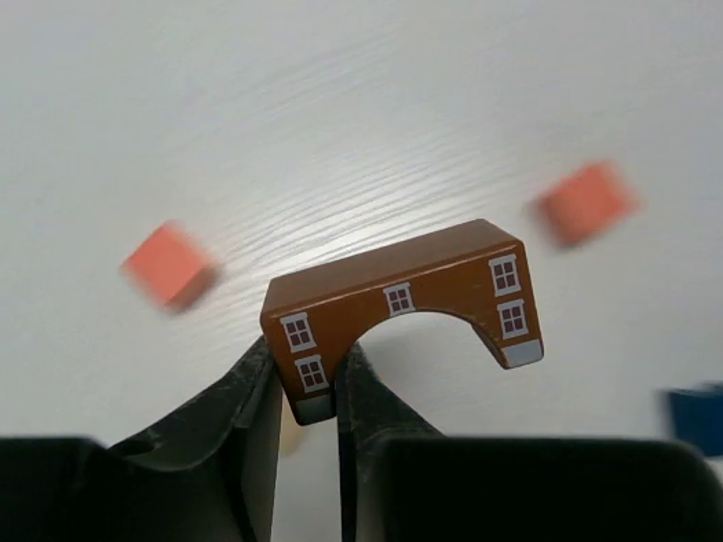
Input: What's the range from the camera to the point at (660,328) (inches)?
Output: 11.0 in
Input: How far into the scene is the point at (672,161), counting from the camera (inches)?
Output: 11.3 in
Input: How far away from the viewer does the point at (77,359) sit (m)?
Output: 0.264 m
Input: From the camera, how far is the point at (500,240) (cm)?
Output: 12.0 cm
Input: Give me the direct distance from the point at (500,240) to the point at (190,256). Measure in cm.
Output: 16.4 cm
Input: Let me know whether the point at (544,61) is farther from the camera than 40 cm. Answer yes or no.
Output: No
